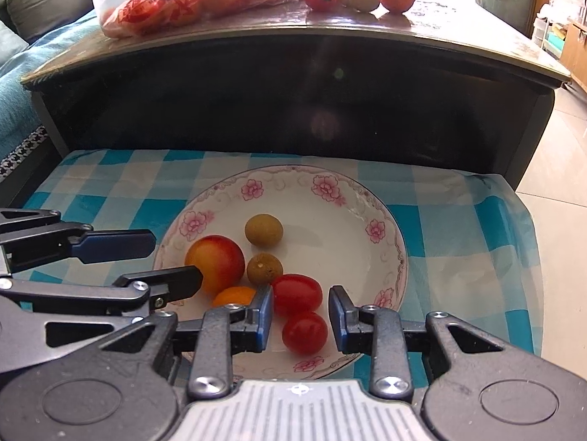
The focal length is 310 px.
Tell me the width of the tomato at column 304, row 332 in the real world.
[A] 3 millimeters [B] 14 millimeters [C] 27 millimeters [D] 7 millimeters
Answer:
[C] 27 millimeters
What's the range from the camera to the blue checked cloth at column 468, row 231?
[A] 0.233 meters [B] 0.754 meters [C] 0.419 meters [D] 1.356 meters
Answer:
[A] 0.233 meters
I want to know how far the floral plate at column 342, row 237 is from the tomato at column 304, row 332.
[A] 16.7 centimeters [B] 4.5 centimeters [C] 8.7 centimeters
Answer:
[C] 8.7 centimeters
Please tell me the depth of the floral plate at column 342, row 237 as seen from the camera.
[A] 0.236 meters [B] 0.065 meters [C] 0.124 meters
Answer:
[A] 0.236 meters
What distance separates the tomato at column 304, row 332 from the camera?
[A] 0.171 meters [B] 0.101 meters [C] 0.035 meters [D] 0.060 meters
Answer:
[A] 0.171 meters
